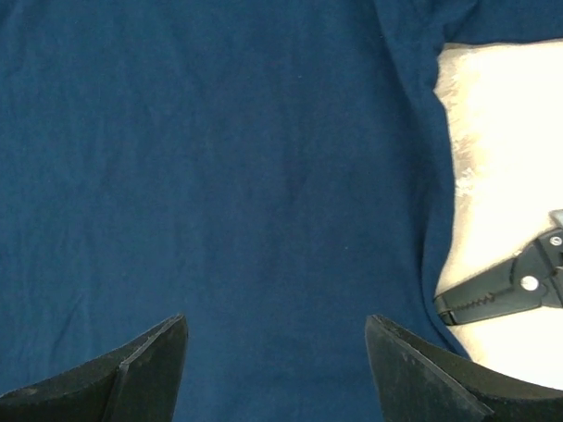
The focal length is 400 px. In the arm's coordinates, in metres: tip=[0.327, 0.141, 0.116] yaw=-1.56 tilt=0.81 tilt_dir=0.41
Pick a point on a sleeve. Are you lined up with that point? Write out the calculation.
Sleeve: pixel (481, 22)
Spot straight below the gripper: (341, 286)
Offset right in the image ≈ 0.078 m
Offset up in the image ≈ 0.141 m
Image right, in the arm's axes = (cos(yaw), sin(yaw)) = (cos(-1.56), sin(-1.56)) = (0.011, -1.000)
Image up, in the arm's axes = (-sin(yaw), cos(yaw)) = (1.000, 0.011)
Move = offset right · image right + offset up · image up = 0.078 · (0.011, -1.000) + 0.141 · (1.000, 0.011) = (0.142, -0.076) m
New position = tip + move = (0.327, 0.141) + (0.142, -0.076) = (0.469, 0.065) m
Distance to move = √(0.142² + (-0.076)²) = 0.161 m
Lined up (within 0.02 m)? 0.161 ≥ 0.02, so no
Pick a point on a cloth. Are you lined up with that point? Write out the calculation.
Cloth: pixel (235, 201)
Spot straight below the gripper: (341, 286)
Offset right in the image ≈ -0.068 m
Offset up in the image ≈ 0.054 m
Image right, in the arm's axes = (cos(yaw), sin(yaw)) = (cos(-1.56), sin(-1.56)) = (0.011, -1.000)
Image up, in the arm's axes = (-sin(yaw), cos(yaw)) = (1.000, 0.011)
Move = offset right · image right + offset up · image up = -0.068 · (0.011, -1.000) + 0.054 · (1.000, 0.011) = (0.053, 0.069) m
New position = tip + move = (0.327, 0.141) + (0.053, 0.069) = (0.380, 0.210) m
Distance to move = √(0.053² + 0.069²) = 0.087 m
Lined up (within 0.02 m)? 0.087 ≥ 0.02, so no
